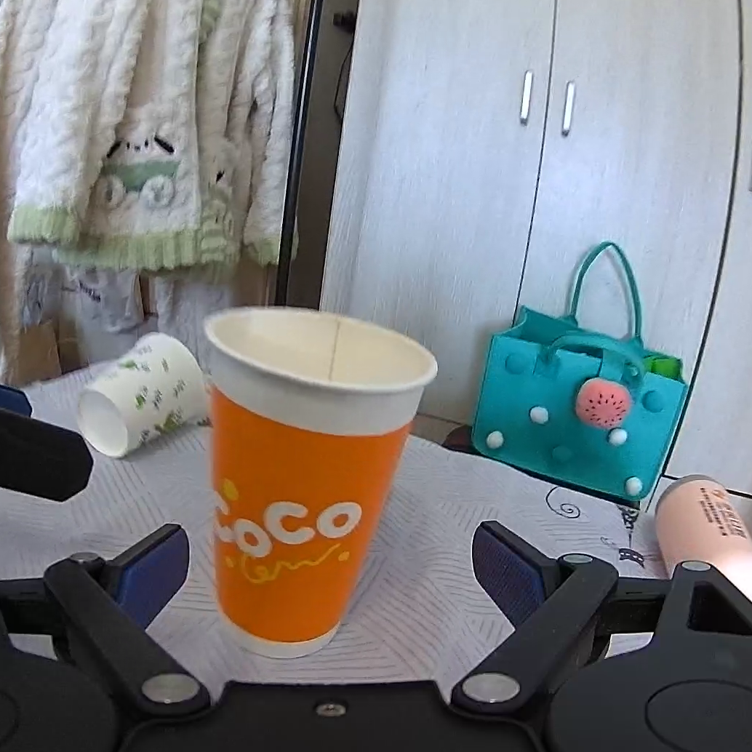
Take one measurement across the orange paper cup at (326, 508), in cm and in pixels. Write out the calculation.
True span ≈ 14.0 cm
Endpoints: (319, 313), (332, 636)
Apparent span = √((332 - 319)² + (636 - 313)²) = 323 px
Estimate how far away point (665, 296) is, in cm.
77.8
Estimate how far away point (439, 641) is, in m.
0.24
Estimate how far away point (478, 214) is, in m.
0.85
